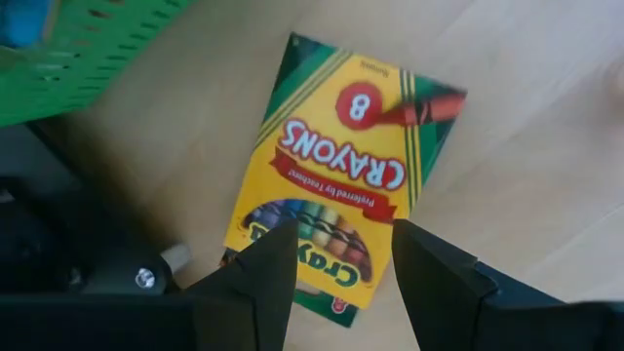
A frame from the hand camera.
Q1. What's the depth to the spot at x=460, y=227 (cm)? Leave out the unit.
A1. 13.8

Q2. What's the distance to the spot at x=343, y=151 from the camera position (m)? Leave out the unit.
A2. 0.132

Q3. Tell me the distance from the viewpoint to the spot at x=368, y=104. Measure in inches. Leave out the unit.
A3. 5.0

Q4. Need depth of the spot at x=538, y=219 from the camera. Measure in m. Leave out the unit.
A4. 0.131

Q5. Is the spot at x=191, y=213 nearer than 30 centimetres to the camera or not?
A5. Yes.

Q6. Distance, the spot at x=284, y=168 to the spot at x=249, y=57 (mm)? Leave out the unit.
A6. 53

